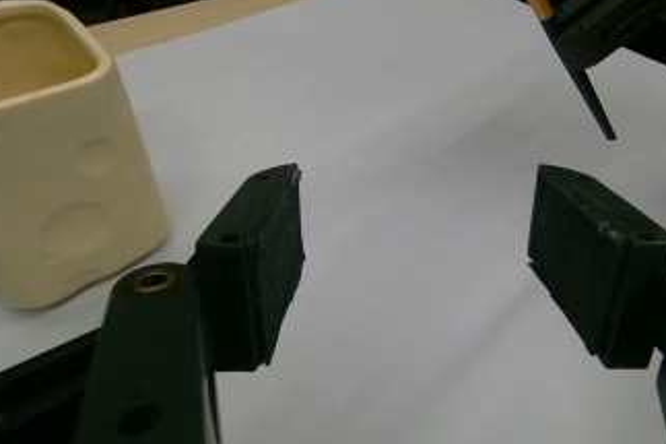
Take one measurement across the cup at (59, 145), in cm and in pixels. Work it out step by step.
Actual span ≈ 13.2 cm
Edges: (59, 9), (59, 300)
Span in the image = 300 − 9 = 291 px
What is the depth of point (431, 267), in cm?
26.0
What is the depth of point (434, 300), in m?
0.24
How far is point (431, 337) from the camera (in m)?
0.23
